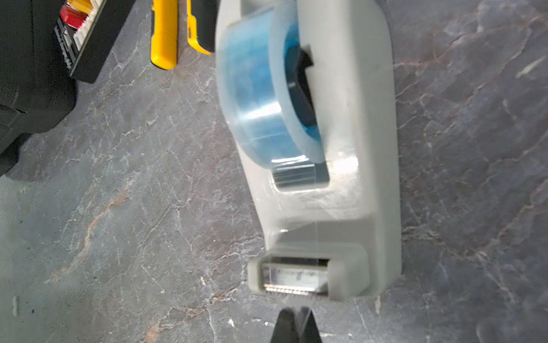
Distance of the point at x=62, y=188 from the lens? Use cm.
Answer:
Approximately 30.8 centimetres.
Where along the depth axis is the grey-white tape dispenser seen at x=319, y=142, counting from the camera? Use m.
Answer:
0.094 metres or so.
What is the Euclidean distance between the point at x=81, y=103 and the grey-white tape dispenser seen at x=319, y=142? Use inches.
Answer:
~11.7 inches
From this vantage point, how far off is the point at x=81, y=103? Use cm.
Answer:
The depth is 29.6 centimetres.
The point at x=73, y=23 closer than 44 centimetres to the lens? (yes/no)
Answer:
yes
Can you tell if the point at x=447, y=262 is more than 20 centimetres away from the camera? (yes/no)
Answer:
no
